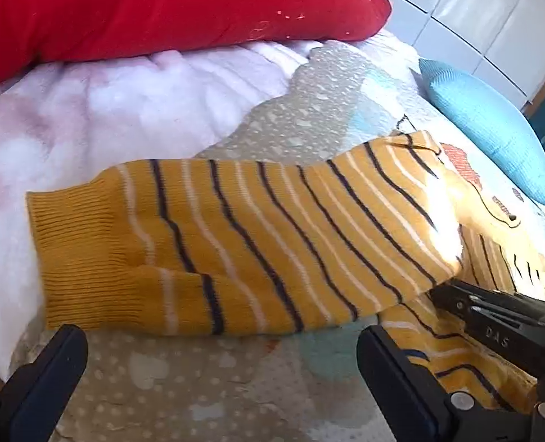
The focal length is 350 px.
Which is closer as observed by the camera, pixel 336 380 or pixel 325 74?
pixel 336 380

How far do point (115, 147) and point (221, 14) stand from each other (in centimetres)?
22.5

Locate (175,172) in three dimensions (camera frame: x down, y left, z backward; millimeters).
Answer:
(-29, 55, -193)

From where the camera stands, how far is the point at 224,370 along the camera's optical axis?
151mm

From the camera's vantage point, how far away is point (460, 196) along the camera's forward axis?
41.0cm

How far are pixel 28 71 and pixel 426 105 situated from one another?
672mm

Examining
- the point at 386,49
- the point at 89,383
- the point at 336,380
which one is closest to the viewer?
the point at 89,383

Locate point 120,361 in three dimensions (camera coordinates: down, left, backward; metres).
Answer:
(0.064, 0.067, -0.135)

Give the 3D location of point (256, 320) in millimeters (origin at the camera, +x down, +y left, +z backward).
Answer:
(47, 7, -158)

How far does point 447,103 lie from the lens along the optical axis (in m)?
0.635

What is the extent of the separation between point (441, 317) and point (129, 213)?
0.235m

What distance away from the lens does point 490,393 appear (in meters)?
0.197

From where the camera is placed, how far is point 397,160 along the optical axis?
0.299 metres

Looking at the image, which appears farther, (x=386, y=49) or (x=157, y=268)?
(x=386, y=49)

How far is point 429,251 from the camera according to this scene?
26.1 centimetres

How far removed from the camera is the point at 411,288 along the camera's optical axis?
0.227 meters

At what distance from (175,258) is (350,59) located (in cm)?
58.3

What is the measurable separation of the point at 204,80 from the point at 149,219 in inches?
8.56

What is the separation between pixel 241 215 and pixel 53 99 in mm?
178

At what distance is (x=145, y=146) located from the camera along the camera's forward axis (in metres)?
0.241

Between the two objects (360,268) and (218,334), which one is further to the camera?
(360,268)

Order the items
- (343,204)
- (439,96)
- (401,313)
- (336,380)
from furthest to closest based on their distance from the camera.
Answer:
(439,96) > (343,204) > (401,313) > (336,380)

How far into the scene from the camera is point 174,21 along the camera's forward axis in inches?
11.59
